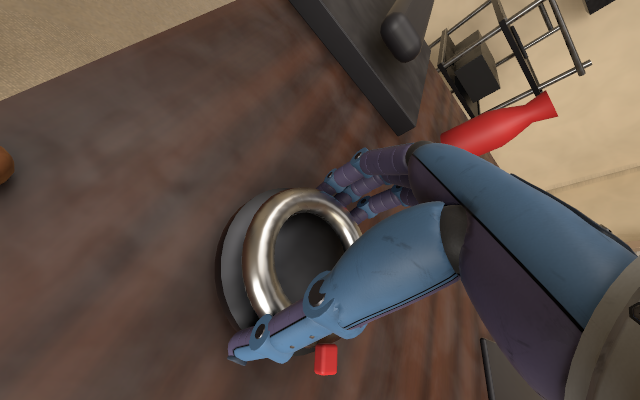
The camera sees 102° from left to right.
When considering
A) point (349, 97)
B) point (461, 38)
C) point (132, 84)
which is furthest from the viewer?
point (461, 38)

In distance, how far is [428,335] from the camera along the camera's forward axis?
27.6cm

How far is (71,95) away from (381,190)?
267 millimetres

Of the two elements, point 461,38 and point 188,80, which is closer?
point 188,80

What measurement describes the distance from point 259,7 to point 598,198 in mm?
3290

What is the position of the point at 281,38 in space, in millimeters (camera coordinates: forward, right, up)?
(270, -40, 168)

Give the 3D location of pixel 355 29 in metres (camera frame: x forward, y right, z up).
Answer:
(0.325, 0.044, 0.213)

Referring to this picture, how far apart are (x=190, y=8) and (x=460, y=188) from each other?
1.475 m

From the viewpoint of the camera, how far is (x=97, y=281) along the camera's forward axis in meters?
0.121

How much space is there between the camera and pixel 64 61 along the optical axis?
0.772 m

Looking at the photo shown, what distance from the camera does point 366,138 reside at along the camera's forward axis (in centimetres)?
31.9

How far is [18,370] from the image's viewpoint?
9.9 cm

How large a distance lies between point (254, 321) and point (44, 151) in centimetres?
13.3

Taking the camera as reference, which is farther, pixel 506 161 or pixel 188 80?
pixel 506 161

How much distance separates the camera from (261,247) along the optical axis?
5.44 inches

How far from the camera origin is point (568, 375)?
4.9 cm

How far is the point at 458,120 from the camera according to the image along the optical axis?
0.625m

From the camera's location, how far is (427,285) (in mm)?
83

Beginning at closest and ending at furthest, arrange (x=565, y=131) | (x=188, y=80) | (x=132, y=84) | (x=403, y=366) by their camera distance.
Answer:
(x=132, y=84)
(x=188, y=80)
(x=403, y=366)
(x=565, y=131)

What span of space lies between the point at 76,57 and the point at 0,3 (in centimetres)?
18.9

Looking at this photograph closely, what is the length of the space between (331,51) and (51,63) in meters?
0.920

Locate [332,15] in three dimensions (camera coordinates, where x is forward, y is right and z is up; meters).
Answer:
(0.297, 0.014, 0.211)

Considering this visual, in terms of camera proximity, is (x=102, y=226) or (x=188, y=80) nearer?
(x=102, y=226)
